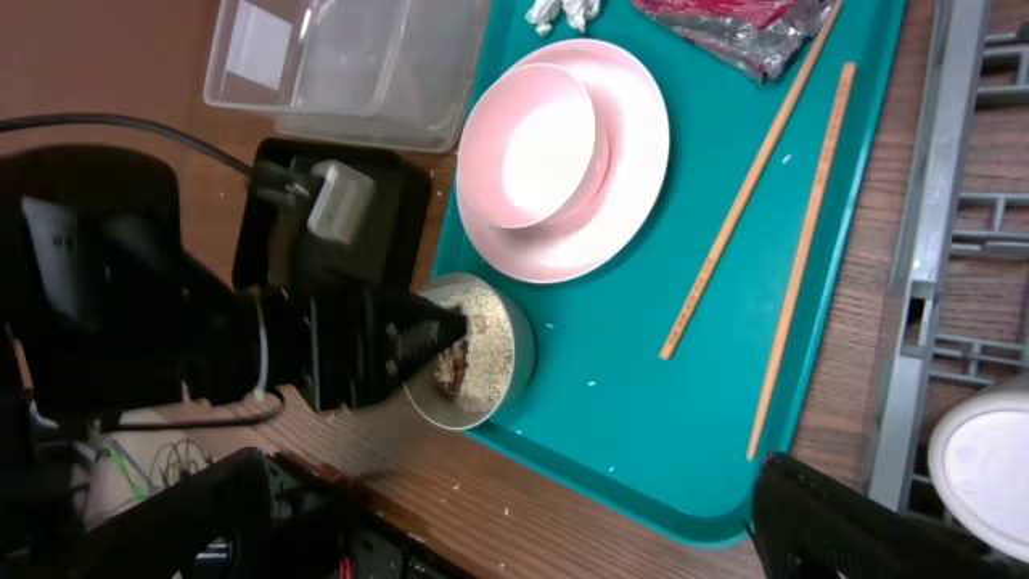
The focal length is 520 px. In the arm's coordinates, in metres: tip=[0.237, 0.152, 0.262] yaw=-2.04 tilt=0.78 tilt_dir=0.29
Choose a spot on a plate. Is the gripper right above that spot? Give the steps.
Plate: pixel (549, 254)
Spot straight below the gripper: (760, 385)
Offset right in the image ~ -0.145 m
Offset up in the image ~ 0.093 m
Image right, in the arm's axes = (cos(yaw), sin(yaw)) = (cos(-2.04), sin(-2.04)) = (-0.452, -0.892)
Image up, in the arm's axes = (-sin(yaw), cos(yaw)) = (0.892, -0.452)
Move = offset right * image right + offset up * image up = -0.145 * (-0.452, -0.892) + 0.093 * (0.892, -0.452) = (0.148, 0.087) m
Goal = tip + move = (0.237, 0.152) + (0.148, 0.087) = (0.385, 0.239) m
Length of the move = sqrt(0.148**2 + 0.087**2) = 0.172 m
Lined up (within 0.02 m)? 0.172 >= 0.02, so no
